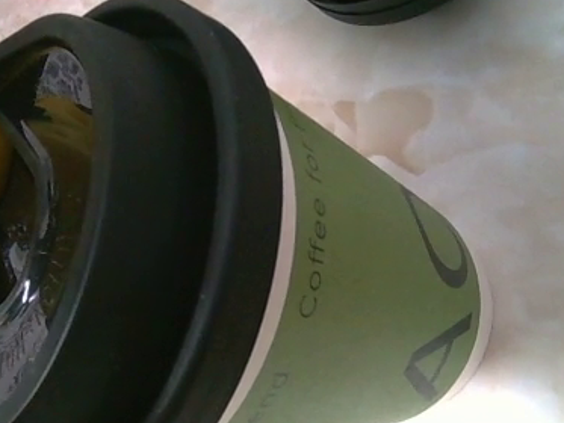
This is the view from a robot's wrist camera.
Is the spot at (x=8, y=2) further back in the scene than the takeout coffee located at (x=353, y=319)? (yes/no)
Yes.
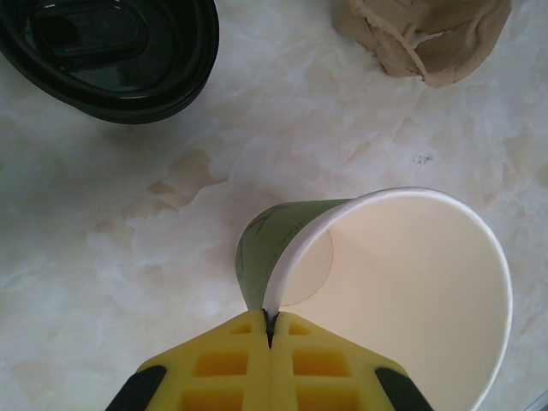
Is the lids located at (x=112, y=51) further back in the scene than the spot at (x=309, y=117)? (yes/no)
No.
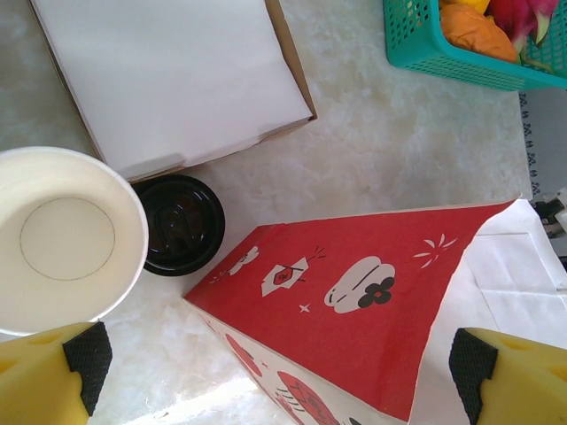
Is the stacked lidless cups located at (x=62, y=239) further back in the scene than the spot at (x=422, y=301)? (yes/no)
Yes.
